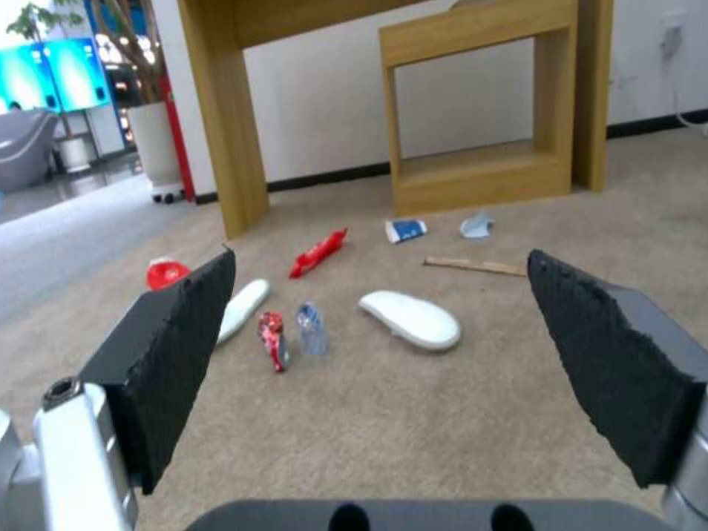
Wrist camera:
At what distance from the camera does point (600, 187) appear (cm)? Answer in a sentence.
Along the camera's viewing axis, point (600, 187) is 114.9 centimeters out.
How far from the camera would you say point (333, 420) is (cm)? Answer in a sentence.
Point (333, 420) is at a depth of 56.9 centimeters.
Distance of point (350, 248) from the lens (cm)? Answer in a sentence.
Measured from the camera, point (350, 248) is 114.3 centimeters away.
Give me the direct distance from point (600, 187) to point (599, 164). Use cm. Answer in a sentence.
Going straight from point (600, 187) to point (599, 164) covers 5.8 centimeters.
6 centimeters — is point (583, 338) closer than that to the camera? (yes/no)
no
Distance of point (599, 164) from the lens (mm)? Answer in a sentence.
From the lens, point (599, 164) is about 1132 millimeters away.
